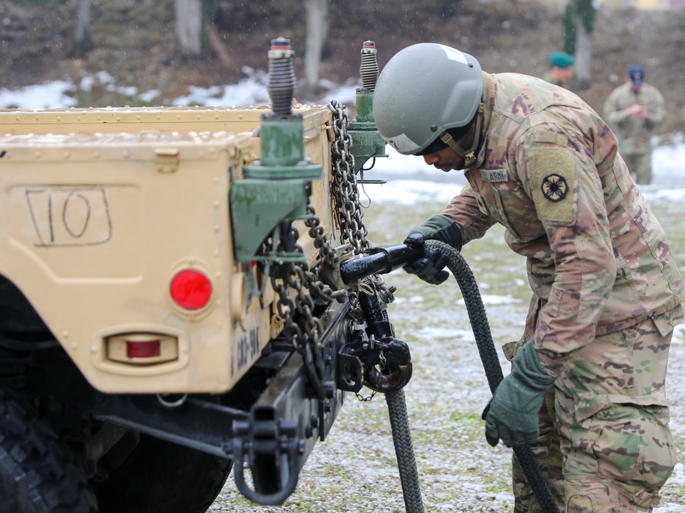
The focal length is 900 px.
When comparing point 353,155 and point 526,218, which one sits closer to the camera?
point 526,218

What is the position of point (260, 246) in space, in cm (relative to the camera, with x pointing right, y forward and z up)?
(-22, 240, 3)

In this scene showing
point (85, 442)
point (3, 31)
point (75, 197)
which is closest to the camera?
point (75, 197)

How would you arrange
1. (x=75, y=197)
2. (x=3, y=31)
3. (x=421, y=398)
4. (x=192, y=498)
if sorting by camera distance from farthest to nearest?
(x=3, y=31) > (x=421, y=398) > (x=192, y=498) > (x=75, y=197)

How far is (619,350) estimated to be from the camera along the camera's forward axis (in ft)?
10.5

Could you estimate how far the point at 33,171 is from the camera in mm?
2305

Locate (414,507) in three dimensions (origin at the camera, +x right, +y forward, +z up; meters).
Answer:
(0.28, 3.51, -0.98)

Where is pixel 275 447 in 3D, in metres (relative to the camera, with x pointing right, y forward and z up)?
(-0.18, 2.43, -0.52)

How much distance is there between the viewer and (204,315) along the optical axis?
231 cm

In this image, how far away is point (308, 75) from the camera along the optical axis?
2729 centimetres

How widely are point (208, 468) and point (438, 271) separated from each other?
122cm

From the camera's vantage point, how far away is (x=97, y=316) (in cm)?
233

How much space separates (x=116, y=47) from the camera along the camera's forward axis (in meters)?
29.2

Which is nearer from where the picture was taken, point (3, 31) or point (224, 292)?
point (224, 292)

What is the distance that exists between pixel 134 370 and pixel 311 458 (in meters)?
2.52

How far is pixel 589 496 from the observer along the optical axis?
3.11 meters

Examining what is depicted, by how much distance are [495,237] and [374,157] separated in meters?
6.70

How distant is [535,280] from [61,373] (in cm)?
177

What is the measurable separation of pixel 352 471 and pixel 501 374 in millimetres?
1200

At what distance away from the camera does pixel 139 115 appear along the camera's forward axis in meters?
3.74

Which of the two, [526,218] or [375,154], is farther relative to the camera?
[375,154]

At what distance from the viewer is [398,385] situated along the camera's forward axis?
3501mm

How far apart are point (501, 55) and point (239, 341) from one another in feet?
89.1
